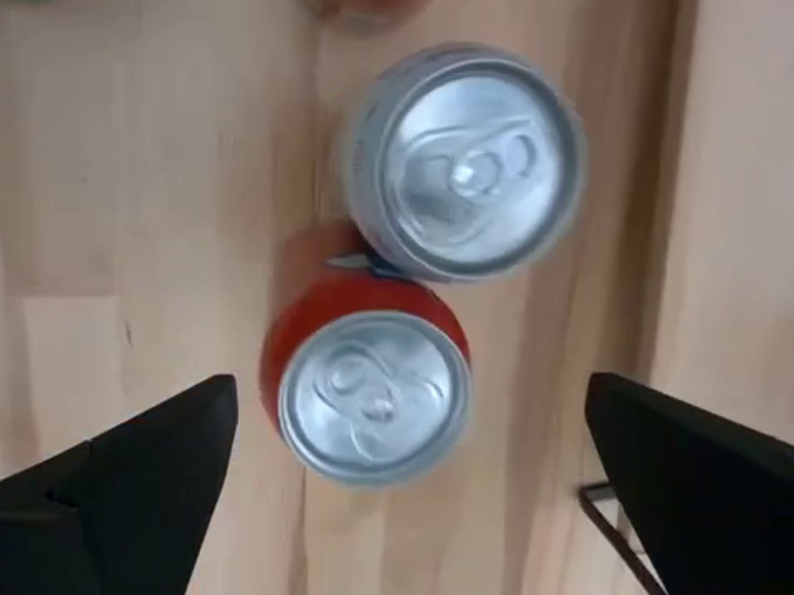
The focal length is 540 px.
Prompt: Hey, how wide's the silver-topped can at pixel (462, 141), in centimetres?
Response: 6.0

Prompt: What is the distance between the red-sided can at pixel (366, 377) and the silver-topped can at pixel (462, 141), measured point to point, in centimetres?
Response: 6.6

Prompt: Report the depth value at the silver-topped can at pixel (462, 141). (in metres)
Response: 0.133

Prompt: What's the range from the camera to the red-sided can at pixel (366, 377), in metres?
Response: 0.147

